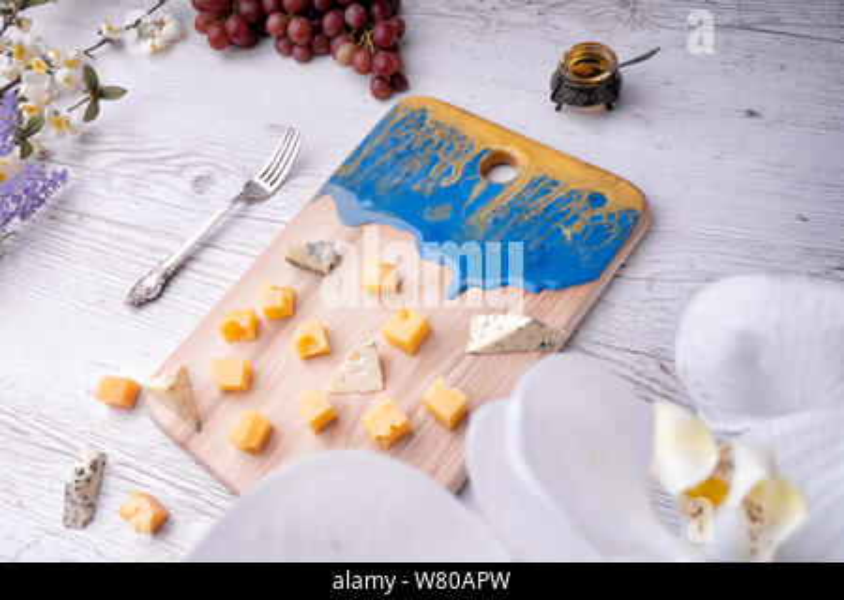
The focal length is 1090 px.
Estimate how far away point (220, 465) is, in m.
0.67
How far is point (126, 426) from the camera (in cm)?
70.6
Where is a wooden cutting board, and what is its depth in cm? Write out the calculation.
Pixel: (432, 207)
Edges: (184, 447), (589, 165)
Size in pixels = sqrt((589 - 184)**2 + (447 - 165)**2) = 494 px
Actual size ~ 32.4 cm
Distance = focal length * actual size / size in pixels = 1090 * 32.4 / 494 = 71.5 cm
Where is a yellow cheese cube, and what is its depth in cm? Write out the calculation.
Pixel: (445, 404)
Edges: (430, 387), (460, 419)
Size in pixels = sqrt((460 - 430)**2 + (419 - 387)**2) = 44 px
Actual size ~ 2.6 cm
Distance = focal length * actual size / size in pixels = 1090 * 2.6 / 44 = 64.4 cm
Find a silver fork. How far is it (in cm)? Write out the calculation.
Pixel: (244, 195)
Edges: (130, 304), (301, 141)
Size in pixels = sqrt((301 - 130)**2 + (304 - 141)**2) = 236 px
Actual size ~ 16.8 cm
Distance = focal length * actual size / size in pixels = 1090 * 16.8 / 236 = 77.6 cm
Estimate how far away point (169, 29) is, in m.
0.86
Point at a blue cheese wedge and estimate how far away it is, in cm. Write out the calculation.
Pixel: (512, 334)
Edges: (469, 334), (565, 336)
Size in pixels = sqrt((565 - 469)**2 + (336 - 334)**2) = 96 px
Actual size ~ 5.9 cm
Distance = focal length * actual size / size in pixels = 1090 * 5.9 / 96 = 67.0 cm
